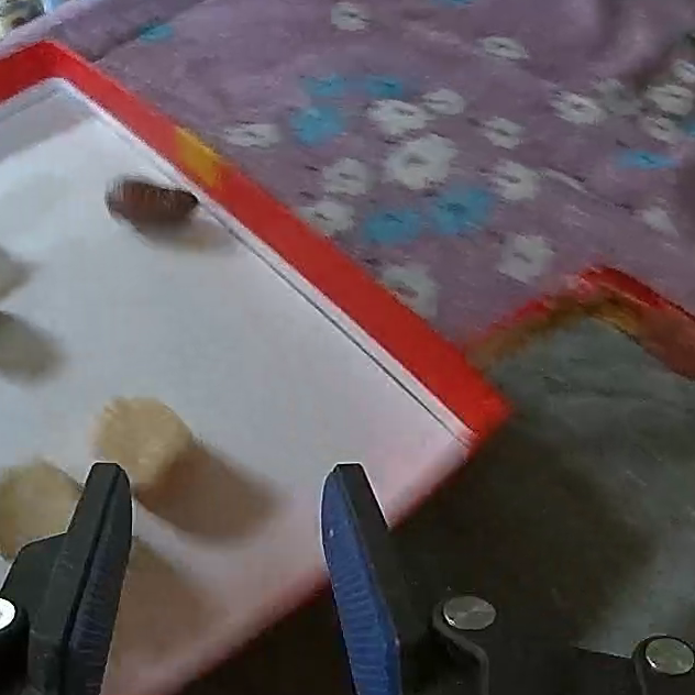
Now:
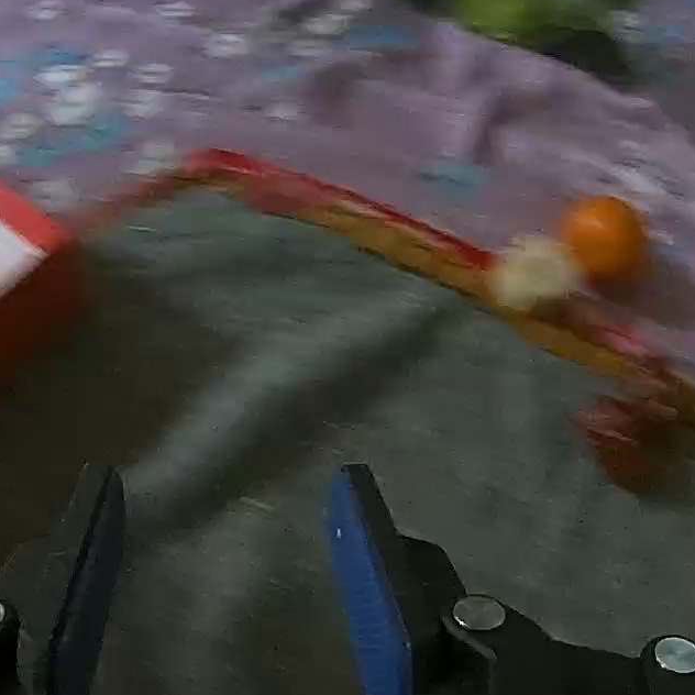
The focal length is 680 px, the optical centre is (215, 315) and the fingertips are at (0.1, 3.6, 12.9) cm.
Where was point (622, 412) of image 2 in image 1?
out of view
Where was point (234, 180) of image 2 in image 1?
[633, 315]
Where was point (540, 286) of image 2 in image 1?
out of view
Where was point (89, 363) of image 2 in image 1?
[486, 549]
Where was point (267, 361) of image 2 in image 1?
[678, 568]
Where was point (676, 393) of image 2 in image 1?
out of view
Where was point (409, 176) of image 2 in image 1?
out of view
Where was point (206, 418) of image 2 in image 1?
[616, 637]
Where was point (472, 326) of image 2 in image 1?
out of view
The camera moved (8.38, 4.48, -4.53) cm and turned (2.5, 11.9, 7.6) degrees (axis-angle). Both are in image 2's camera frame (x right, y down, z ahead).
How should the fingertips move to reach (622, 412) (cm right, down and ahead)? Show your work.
Match in image 1: out of view, so can't triangulate
Estimated depth ≈ 17.2 cm
Right of the camera ≈ 11.9 cm
Down from the camera ≈ 2.8 cm
Offset = (right, down, depth) - fingertips = (11.9, 2.8, 17.2) - (0.1, 3.6, 12.9) = (11.8, -0.8, 4.3) cm
Between the fingers? no
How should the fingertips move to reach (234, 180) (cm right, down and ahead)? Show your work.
Match in image 1: (633, 315)
Lens distortion: too large to triangulate
Estimated depth ≈ 25.5 cm
Right of the camera = (x - centre x) · depth / focal length = (234 - 215) · 25.5 / 680 = 0.7 cm
Down from the camera = (y - centre y) · depth / focal length = (180 - 315) · 25.5 / 680 = -5.1 cm
Offset = (right, down, depth) - fingertips = (0.7, -5.1, 25.5) - (0.1, 3.6, 12.9) = (0.6, -8.7, 12.6) cm
Between the fingers? no
